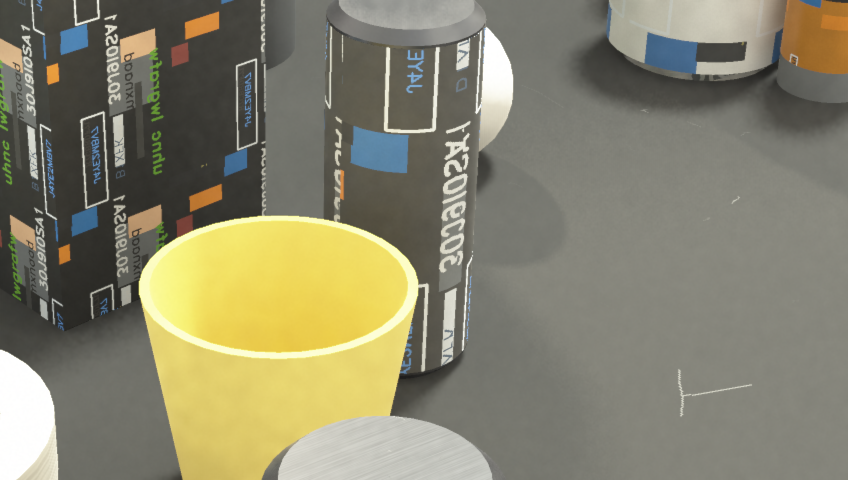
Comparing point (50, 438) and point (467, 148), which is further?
point (467, 148)

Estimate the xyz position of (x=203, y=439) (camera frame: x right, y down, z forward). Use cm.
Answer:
(-6.6, 5.9, 56.1)

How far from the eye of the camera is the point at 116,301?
699mm

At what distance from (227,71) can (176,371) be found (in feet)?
0.578

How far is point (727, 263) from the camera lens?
74.9 centimetres

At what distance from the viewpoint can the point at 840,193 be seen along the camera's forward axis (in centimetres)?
80.5

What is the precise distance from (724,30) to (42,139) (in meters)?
0.364

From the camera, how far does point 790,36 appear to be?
0.884m

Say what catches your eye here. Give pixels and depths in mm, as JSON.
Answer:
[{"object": "can", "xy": [409, 149], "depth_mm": 618}]

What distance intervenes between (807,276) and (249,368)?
290 mm

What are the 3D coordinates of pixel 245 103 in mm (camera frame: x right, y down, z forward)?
(-67, -51, 708)

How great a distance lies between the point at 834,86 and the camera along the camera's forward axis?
88.1 cm

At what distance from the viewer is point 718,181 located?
0.811 m

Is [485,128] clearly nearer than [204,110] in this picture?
No

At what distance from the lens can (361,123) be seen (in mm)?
618

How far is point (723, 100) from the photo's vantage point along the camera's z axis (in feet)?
2.898

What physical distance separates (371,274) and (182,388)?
0.250 feet

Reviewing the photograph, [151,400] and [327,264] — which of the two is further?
[151,400]
